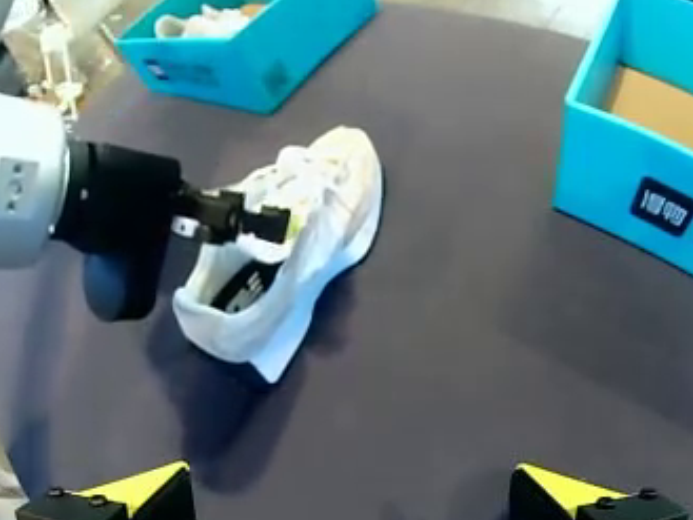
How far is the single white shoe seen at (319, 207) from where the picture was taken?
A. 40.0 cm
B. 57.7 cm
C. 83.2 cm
A.
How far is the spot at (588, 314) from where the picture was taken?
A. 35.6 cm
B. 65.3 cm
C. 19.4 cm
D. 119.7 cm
A.
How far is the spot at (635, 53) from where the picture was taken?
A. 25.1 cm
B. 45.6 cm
B.
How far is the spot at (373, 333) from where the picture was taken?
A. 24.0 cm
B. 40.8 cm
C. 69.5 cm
B.
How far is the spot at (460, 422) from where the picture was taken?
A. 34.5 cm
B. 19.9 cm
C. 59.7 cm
A.
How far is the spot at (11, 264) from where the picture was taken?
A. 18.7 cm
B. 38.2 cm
A.
